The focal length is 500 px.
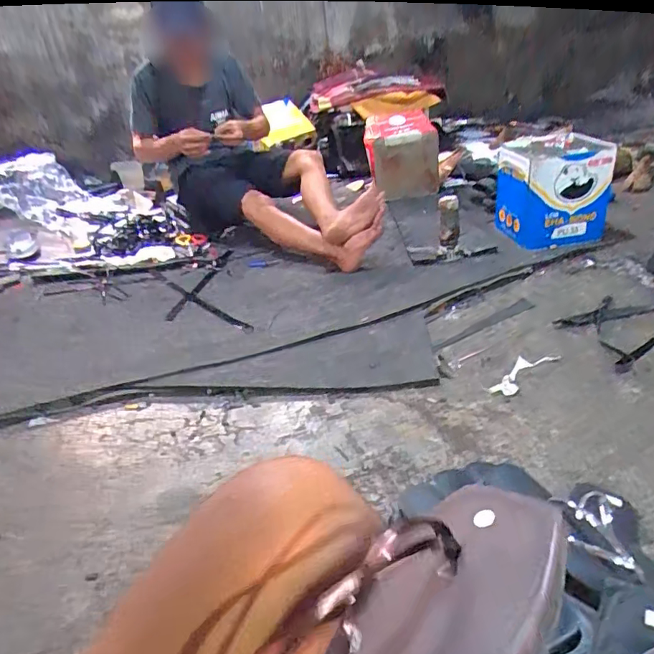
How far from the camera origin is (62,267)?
1.502 meters

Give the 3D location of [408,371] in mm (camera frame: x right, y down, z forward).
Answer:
(165, 91, 1023)

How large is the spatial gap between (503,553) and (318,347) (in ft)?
2.819

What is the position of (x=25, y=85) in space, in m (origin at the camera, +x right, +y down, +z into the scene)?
(-1.059, -0.848, 1.768)

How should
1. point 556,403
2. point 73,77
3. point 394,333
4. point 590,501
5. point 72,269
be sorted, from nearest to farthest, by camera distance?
point 590,501, point 556,403, point 394,333, point 72,269, point 73,77

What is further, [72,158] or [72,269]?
[72,158]

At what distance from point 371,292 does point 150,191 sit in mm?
1127

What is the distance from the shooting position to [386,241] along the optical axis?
183.2 centimetres

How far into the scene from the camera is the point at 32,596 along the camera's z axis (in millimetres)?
659

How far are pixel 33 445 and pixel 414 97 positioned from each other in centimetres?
207.2

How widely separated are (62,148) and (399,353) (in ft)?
5.744

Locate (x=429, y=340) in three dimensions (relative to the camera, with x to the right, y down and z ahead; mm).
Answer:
(227, 31, 1118)

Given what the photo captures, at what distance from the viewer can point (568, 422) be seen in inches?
33.77

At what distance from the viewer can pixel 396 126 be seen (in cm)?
211.2

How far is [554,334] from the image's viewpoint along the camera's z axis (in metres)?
1.069

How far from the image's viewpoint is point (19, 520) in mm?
760

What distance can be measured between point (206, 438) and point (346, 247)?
757 mm

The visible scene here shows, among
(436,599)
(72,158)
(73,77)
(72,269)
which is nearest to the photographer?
(436,599)

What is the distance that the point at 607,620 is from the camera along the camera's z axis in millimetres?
479

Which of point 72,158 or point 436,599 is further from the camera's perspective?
point 72,158

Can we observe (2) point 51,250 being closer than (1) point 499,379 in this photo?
No

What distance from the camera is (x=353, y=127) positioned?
7.665ft

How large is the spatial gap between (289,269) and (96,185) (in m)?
1.114
